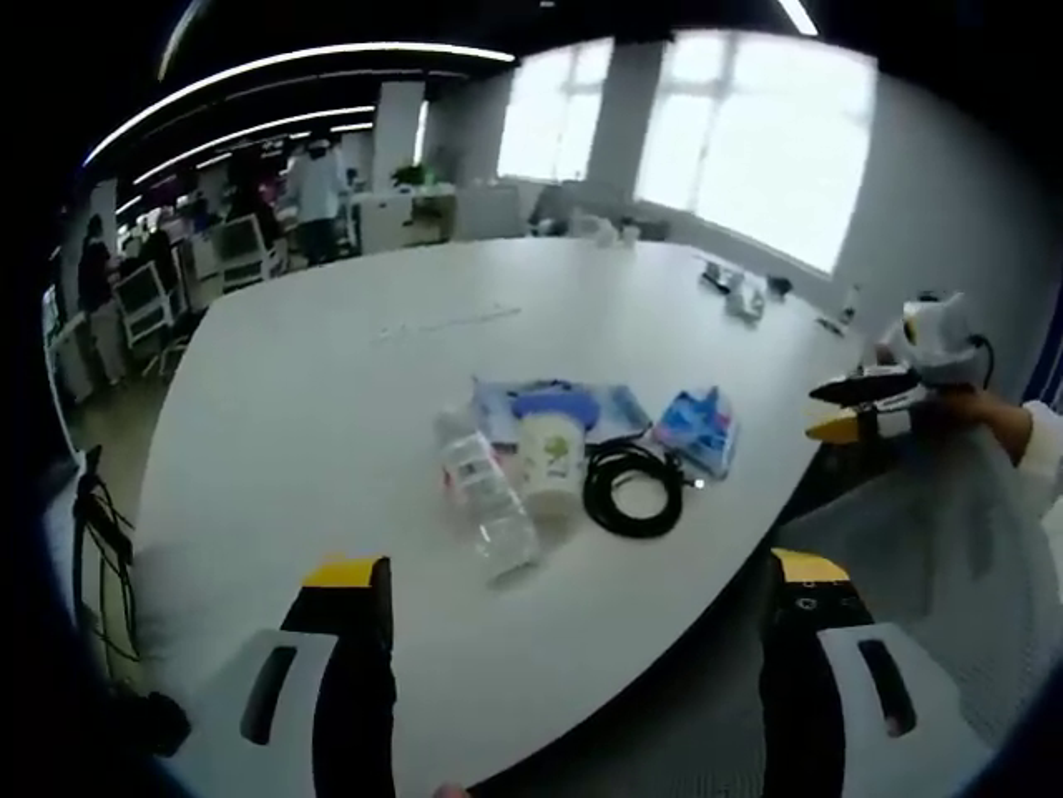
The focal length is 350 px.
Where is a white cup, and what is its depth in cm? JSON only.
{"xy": [552, 436], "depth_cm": 32.4}
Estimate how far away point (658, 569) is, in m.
0.295
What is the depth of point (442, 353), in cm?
51.6
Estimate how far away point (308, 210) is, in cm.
172.4
